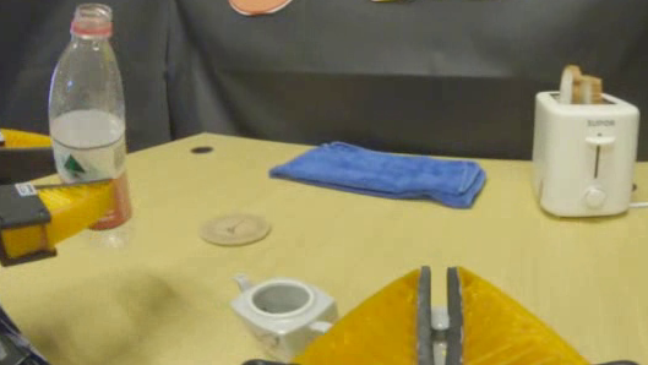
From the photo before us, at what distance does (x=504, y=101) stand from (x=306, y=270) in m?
0.476

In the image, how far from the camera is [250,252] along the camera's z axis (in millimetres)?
448

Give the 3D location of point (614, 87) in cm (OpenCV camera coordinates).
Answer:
(47.0, -16.2, 49.0)

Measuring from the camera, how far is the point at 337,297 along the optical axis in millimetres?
356

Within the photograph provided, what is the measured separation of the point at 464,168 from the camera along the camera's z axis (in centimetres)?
62.0

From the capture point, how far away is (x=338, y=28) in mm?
765

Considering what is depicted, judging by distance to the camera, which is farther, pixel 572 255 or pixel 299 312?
pixel 572 255

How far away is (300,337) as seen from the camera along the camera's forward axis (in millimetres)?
239

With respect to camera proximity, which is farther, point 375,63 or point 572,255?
point 375,63

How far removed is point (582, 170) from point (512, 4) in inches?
14.50

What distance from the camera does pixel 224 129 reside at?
3.481 ft

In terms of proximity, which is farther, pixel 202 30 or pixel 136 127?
pixel 136 127

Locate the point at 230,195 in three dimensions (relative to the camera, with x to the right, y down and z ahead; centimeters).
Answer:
(-15.2, 2.8, 62.4)

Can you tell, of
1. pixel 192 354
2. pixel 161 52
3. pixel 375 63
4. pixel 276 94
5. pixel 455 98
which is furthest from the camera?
pixel 161 52

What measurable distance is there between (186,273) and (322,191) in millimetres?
290

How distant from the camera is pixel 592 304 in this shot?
0.873ft

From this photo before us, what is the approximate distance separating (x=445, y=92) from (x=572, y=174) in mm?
340

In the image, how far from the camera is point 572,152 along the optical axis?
15.34 inches

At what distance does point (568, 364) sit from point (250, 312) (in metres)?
0.212

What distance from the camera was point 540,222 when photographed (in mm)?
438

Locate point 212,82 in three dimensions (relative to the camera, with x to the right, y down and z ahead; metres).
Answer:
(-0.325, -0.292, 1.038)

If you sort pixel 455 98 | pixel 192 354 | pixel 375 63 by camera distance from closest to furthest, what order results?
pixel 192 354 < pixel 455 98 < pixel 375 63

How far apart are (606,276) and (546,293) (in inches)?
2.70
